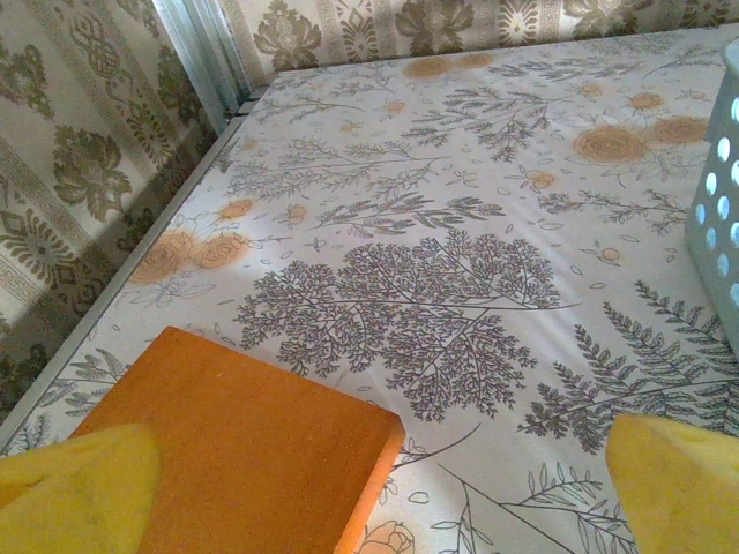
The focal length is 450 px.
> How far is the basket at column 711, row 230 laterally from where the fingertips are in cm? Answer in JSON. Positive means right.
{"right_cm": 13.2}
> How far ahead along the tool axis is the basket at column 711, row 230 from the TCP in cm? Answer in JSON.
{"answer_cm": 9.8}
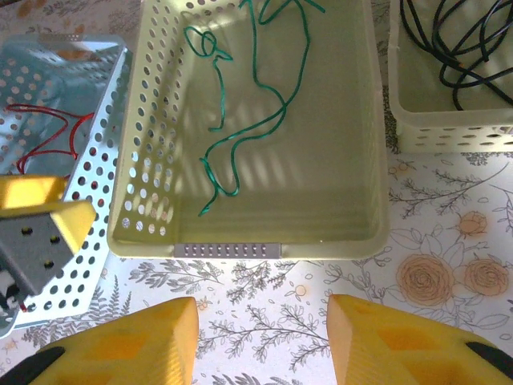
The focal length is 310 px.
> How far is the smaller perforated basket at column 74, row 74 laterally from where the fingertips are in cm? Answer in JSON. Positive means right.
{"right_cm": -24.3}
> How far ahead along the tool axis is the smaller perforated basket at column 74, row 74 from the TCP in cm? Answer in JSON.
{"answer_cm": 37.1}
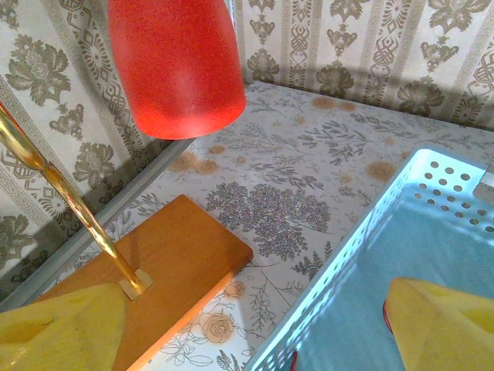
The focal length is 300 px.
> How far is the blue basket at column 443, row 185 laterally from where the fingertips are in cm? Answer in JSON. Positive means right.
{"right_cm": 20.3}
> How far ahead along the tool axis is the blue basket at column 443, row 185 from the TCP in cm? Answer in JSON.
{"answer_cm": 21.6}
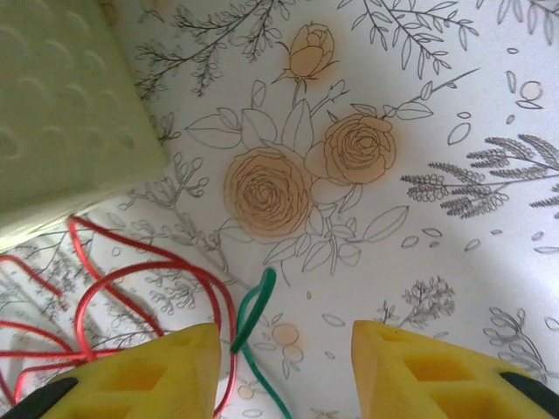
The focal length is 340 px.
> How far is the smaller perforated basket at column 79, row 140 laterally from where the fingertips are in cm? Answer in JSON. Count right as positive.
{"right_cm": -6.3}
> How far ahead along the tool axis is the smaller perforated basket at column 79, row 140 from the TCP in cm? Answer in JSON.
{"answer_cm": 3.4}
